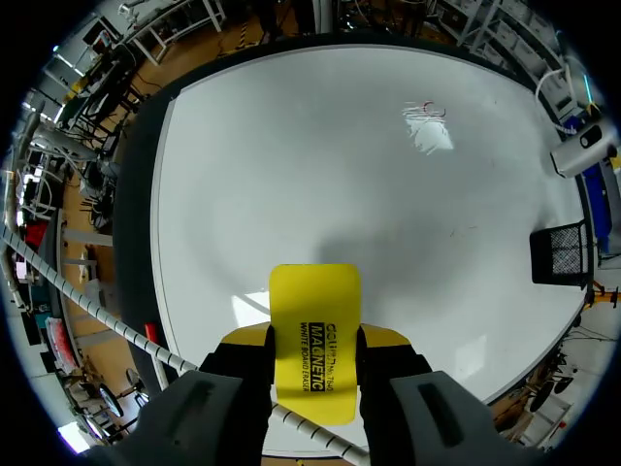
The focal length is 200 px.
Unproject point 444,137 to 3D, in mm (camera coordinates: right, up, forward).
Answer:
(154, 119, 186)

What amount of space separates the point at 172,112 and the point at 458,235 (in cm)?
43.4

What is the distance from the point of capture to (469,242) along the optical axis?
17.2 centimetres

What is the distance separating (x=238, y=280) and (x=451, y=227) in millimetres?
220

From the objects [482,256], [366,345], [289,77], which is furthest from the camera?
[289,77]

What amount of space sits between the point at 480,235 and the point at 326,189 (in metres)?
0.178

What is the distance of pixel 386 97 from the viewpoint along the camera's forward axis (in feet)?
0.646

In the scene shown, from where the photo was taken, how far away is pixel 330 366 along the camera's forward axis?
0.089 meters

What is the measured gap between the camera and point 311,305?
0.095 metres

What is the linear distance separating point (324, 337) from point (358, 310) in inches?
0.85

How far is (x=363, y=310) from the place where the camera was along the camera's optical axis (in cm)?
17.4

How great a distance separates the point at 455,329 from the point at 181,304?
0.989ft

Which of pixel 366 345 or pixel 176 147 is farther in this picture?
pixel 176 147

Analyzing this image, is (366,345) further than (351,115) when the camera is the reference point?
No

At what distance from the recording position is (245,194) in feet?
0.638

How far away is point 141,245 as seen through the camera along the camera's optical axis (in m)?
0.203

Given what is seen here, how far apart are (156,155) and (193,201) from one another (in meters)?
0.125

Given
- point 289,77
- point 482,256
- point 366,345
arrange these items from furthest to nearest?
point 289,77
point 482,256
point 366,345

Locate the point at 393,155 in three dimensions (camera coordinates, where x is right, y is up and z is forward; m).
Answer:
(0.080, 0.084, 0.188)

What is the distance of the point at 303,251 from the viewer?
184 mm

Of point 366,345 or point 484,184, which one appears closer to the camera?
point 366,345

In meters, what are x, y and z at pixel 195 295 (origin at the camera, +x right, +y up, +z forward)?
(-0.129, -0.062, 0.187)

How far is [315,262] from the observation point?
0.598ft
